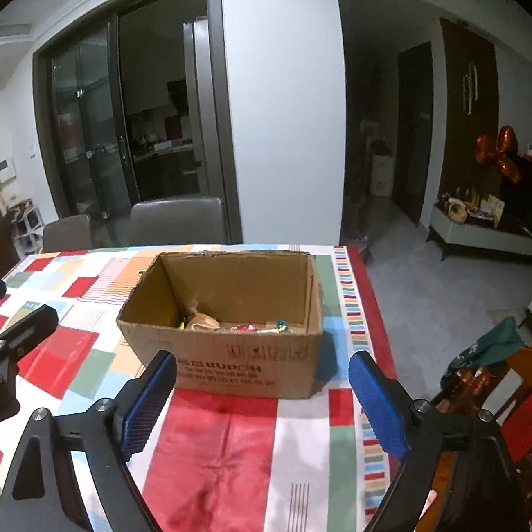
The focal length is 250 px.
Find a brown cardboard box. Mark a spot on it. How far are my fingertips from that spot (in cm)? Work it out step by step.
Where the fingertips would meet: at (265, 351), depth ≈ 12.9 cm
Brown cardboard box: at (237, 287), depth ≈ 38.8 cm
Forward = object depth - fingertip depth = 38.8 - 12.9 = 25.9 cm
Right of the fingertips ≈ -4.0 cm
Down from the fingertips ≈ -2.9 cm
Straight-line distance = sqrt(forward^2 + right^2 + down^2) = sqrt(25.9^2 + (-4.0)^2 + (-2.9)^2) = 26.4 cm
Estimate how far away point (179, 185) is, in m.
3.30
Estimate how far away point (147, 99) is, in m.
2.66
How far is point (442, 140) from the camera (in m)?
1.56
